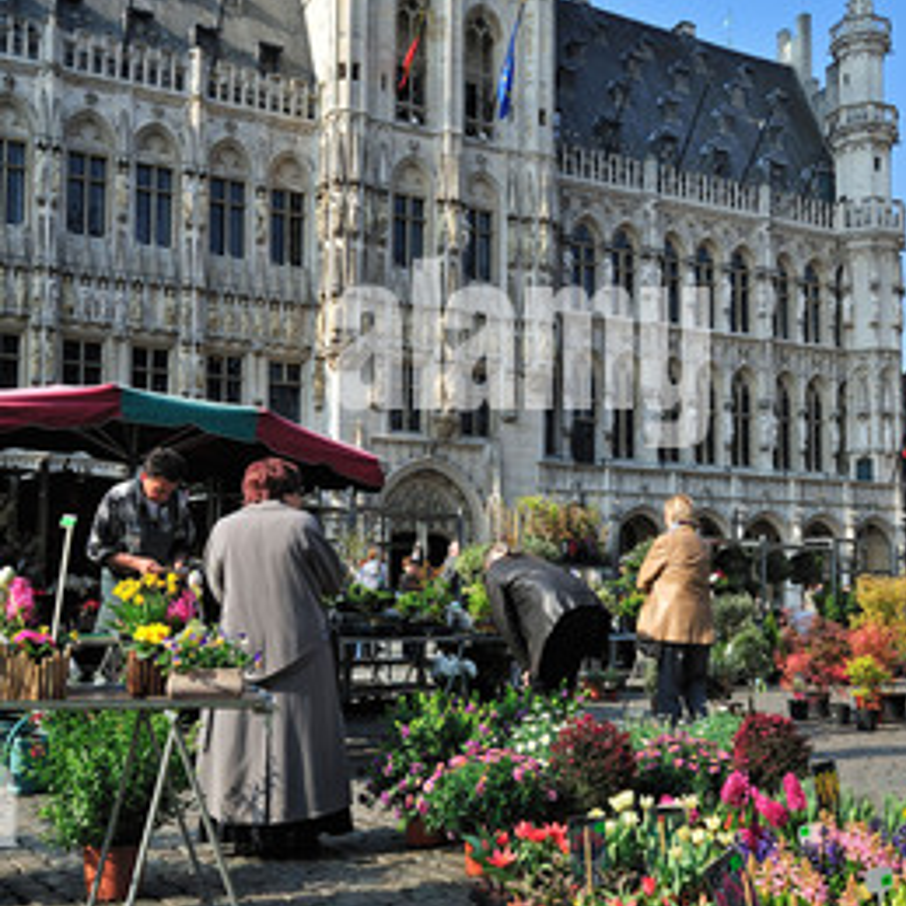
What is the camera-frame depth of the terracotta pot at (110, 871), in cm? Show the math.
Edge pixels: (112, 846), (111, 904)
Physical size across the line of sight ~ 25.4 cm
Size in pixels = sqrt((112 - 111)**2 + (904 - 846)**2) = 58 px
Focal length ~ 1210 px
Distance from the camera = focal length * physical size / size in pixels = 1210 * 25.4 / 58 = 529.9 cm
